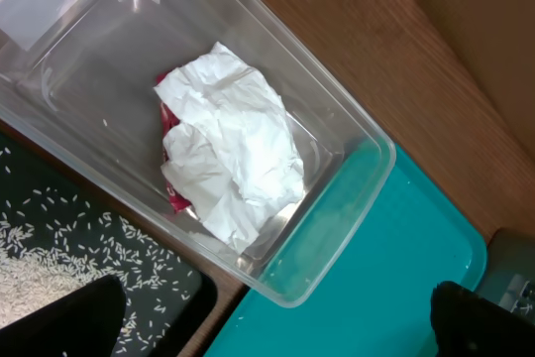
Would a 40 centimetres advance of the TCP along its approach vector fall short of the small red sauce packet at x=166, y=110? Return a boolean. False
Is the gripper more to the left than the small red sauce packet at x=166, y=110 is? Return a boolean. False
